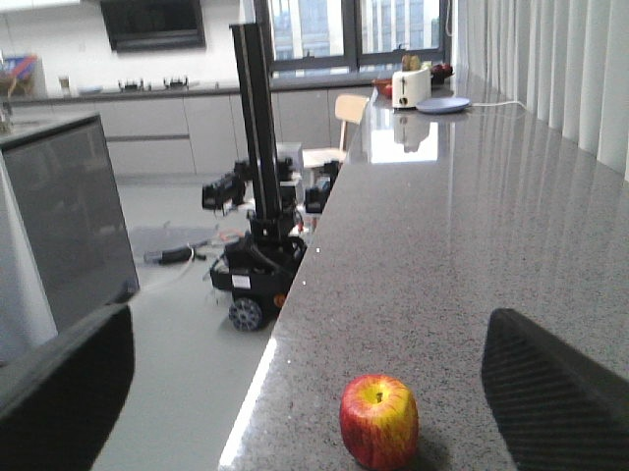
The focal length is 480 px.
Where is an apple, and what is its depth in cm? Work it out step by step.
Location: (378, 417)
Endpoints: (340, 422), (418, 422)
Span in the image = 418 − 340 = 78 px
Physical span ≈ 6.6 cm
Distance from the camera = focal length × physical span / span in the image = 480 × 6.6 / 78 = 40.6 cm
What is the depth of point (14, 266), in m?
1.829
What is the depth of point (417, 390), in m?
0.515
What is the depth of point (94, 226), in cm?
220.9
